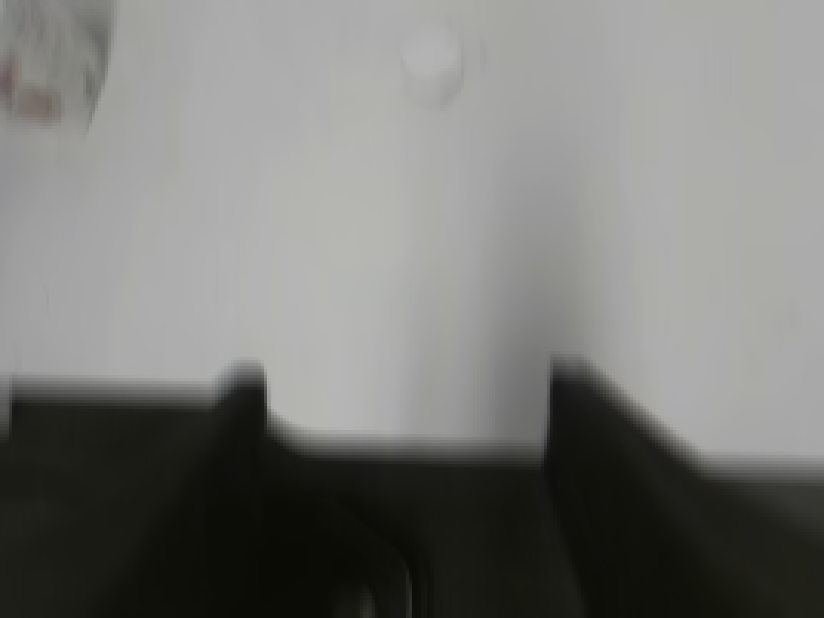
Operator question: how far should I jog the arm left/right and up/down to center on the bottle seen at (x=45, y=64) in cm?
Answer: left by 20.5, up by 3.7
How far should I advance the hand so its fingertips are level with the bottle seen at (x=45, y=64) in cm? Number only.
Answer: 29.5
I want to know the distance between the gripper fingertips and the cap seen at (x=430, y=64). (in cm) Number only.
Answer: 33.7
